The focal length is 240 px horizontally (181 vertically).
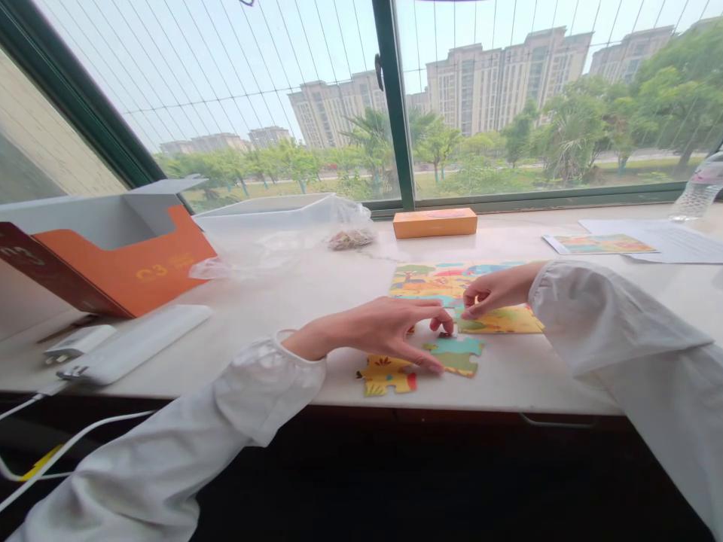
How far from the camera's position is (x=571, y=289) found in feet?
0.609

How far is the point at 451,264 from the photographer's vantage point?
46.2 cm

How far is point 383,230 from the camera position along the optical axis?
0.736 meters

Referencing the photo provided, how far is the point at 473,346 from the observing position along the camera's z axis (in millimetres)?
267

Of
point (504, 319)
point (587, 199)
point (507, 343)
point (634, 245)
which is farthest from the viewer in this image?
point (587, 199)

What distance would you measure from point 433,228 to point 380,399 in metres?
0.518

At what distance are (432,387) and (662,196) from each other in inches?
43.74

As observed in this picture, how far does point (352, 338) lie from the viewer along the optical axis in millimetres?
260

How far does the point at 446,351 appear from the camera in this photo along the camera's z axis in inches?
10.66

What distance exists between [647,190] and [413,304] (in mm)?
1028

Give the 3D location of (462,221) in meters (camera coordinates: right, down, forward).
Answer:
(0.269, -0.175, 0.587)

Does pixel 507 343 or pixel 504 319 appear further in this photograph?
pixel 504 319

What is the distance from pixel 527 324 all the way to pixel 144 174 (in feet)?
4.083

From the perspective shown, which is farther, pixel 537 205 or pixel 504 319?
pixel 537 205

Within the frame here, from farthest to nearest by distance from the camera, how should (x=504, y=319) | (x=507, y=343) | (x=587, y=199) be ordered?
(x=587, y=199) → (x=504, y=319) → (x=507, y=343)

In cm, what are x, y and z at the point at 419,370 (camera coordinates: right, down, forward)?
(6.5, 14.4, 25.5)

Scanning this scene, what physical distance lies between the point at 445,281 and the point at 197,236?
20.40 inches

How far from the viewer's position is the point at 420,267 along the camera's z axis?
47.7 centimetres

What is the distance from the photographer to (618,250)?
15.28 inches

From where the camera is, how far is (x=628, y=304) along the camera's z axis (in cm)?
15.6

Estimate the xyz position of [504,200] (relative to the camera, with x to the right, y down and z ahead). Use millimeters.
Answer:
(481, -316, 718)

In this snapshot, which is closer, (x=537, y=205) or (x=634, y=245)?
(x=634, y=245)

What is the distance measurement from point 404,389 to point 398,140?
2.501ft
